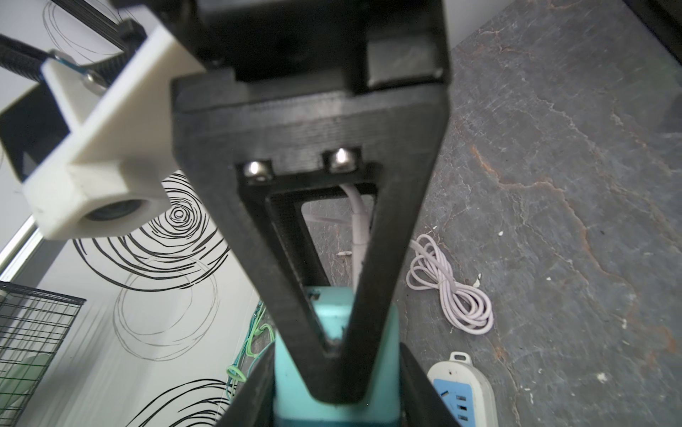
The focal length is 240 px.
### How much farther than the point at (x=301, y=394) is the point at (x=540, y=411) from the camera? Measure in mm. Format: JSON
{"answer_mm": 113}

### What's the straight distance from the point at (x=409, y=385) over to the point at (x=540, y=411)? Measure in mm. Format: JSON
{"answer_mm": 203}

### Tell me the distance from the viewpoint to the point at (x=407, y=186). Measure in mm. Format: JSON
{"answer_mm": 53}

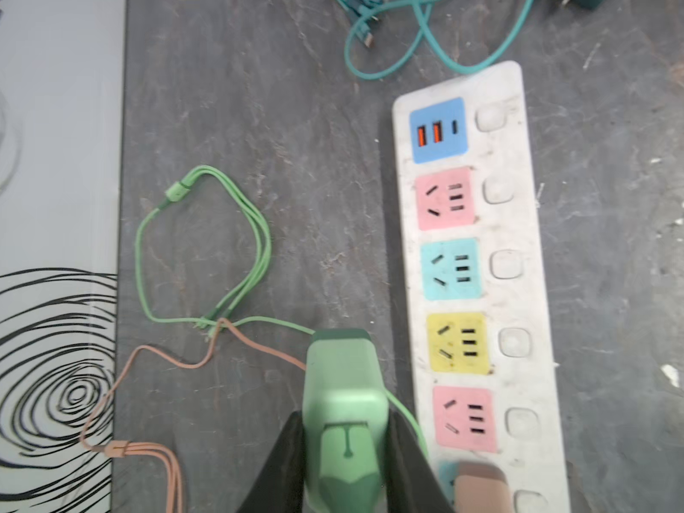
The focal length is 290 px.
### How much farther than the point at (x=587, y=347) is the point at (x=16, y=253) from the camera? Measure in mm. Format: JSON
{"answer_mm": 157}

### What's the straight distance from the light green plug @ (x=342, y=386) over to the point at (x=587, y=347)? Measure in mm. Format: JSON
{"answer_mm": 173}

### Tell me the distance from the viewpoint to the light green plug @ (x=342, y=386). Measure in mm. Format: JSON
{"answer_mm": 84}

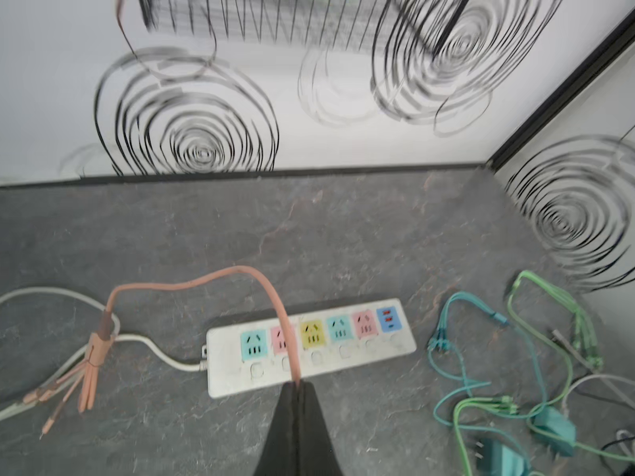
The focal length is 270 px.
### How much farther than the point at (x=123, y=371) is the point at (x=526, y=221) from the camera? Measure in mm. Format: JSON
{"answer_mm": 341}

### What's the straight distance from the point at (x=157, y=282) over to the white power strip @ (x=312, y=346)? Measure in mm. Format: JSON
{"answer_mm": 253}

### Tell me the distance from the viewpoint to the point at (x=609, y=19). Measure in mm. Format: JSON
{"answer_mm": 520}

